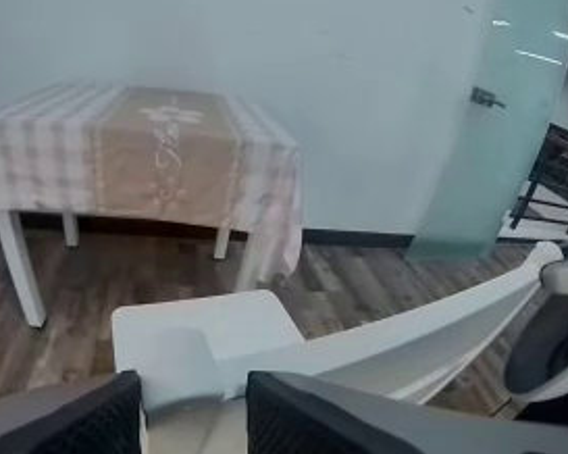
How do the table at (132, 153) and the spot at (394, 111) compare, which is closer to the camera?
The table at (132, 153) is nearer the lens.
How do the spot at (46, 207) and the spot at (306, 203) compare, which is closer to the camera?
The spot at (46, 207) is nearer the lens.
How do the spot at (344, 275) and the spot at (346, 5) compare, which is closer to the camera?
The spot at (346, 5) is nearer the lens.
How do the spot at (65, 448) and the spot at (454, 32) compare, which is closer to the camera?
The spot at (65, 448) is nearer the lens.
